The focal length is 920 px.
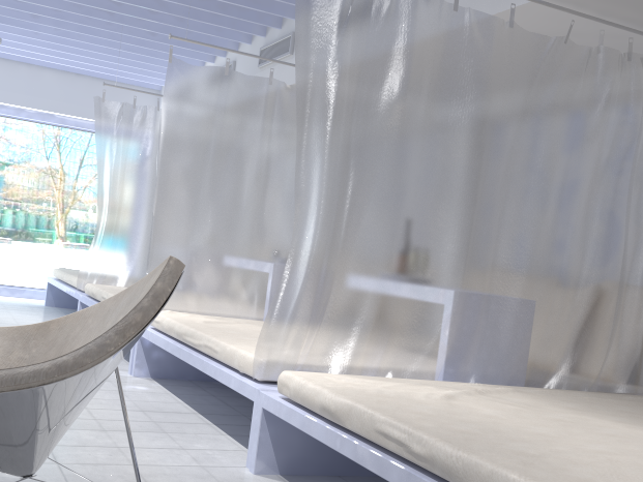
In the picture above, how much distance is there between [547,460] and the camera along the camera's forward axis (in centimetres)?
207

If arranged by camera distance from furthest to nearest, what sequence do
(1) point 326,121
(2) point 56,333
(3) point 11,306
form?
(3) point 11,306 → (1) point 326,121 → (2) point 56,333

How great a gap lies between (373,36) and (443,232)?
80 cm

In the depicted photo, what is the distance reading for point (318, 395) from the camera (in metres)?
2.88

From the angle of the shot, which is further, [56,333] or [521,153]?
[521,153]

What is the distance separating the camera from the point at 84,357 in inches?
78.9

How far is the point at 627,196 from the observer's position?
3943mm

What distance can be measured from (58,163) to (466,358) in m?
9.07

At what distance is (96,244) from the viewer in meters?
7.52

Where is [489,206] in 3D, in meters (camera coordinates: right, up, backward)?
(0.69, 0.14, -3.74)

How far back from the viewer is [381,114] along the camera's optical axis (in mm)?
3509

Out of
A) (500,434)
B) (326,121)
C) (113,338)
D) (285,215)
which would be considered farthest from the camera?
(285,215)

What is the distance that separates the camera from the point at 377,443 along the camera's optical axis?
2.48 m

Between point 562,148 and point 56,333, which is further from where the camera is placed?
point 562,148

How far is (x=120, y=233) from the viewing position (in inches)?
298

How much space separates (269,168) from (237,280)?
716 millimetres

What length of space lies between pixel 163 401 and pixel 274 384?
1.24 meters

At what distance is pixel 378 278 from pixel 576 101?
1180mm

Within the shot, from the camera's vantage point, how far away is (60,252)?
11829 mm

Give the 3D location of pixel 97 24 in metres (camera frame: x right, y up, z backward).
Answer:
(-1.81, 1.76, -7.77)

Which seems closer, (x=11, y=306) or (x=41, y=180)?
(x=11, y=306)

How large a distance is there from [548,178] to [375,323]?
98cm

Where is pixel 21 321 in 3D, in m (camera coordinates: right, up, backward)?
(-2.45, -0.66, -7.69)
